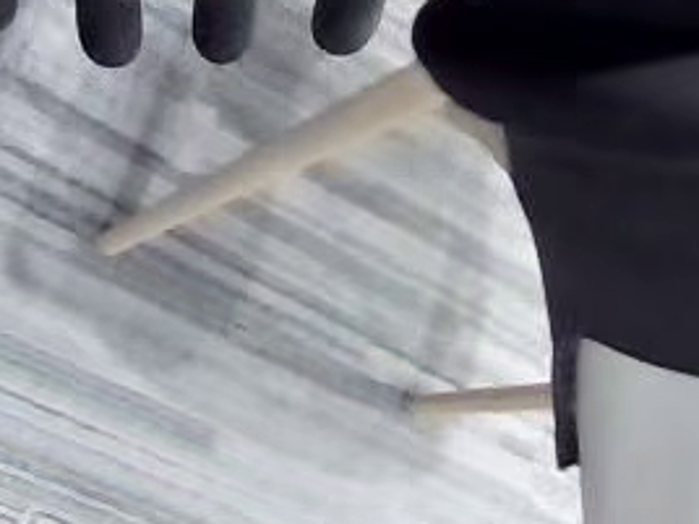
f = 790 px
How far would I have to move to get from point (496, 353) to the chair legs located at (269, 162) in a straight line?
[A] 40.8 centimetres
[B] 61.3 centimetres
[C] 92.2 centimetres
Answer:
[A]
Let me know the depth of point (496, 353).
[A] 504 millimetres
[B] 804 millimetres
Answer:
[B]
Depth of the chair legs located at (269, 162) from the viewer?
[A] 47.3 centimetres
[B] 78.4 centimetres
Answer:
[A]
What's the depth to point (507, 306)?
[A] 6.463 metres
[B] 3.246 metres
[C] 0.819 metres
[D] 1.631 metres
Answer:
[C]
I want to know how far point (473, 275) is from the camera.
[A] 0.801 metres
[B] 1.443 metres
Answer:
[A]
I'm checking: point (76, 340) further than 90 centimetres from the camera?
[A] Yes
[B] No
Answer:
[B]
